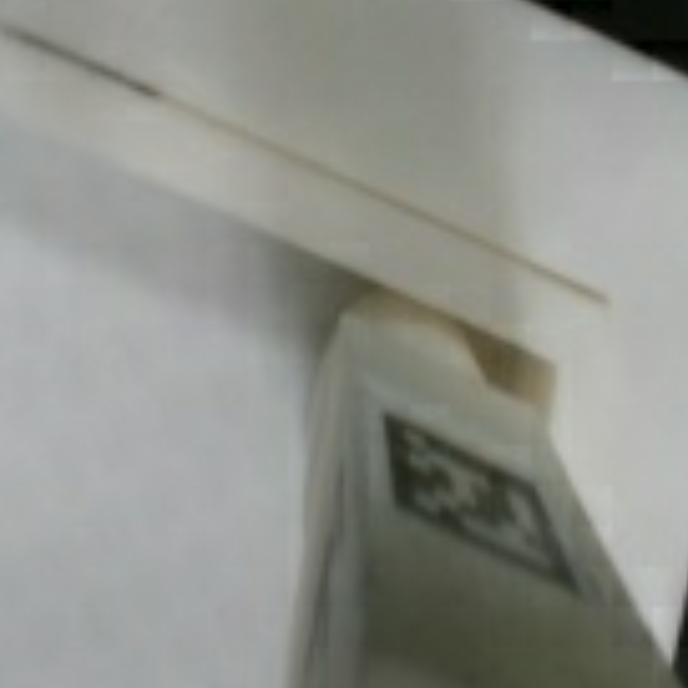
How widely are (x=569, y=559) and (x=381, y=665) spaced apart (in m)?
0.034

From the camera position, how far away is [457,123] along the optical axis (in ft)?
0.376

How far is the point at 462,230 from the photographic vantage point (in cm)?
11.7

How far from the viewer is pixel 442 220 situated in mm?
116

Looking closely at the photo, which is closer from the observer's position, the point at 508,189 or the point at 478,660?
the point at 478,660

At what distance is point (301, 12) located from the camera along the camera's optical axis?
113 mm

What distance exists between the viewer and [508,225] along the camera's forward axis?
4.58 inches

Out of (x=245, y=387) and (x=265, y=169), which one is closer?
(x=265, y=169)

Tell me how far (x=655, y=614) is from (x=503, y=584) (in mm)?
64

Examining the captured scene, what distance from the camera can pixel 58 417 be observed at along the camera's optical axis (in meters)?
0.147

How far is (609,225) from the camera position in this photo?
116 mm

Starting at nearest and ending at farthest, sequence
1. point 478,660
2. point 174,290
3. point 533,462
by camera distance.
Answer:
point 478,660, point 533,462, point 174,290

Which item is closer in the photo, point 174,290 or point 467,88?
point 467,88

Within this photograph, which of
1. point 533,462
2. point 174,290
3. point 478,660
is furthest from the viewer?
point 174,290

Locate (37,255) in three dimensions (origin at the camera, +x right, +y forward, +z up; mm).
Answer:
(-52, 144, 8)

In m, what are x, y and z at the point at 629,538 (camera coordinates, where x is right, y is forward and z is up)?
(0.045, 0.122, -0.017)

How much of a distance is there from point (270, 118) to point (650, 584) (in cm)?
7.1

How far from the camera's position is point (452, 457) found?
0.091m

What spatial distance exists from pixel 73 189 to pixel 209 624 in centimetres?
5.0

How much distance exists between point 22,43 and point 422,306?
2.34 inches

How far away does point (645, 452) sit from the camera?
120mm

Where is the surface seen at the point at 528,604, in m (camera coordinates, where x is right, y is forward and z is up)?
(0.016, 0.070, -0.013)

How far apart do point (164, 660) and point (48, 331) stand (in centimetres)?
3.9
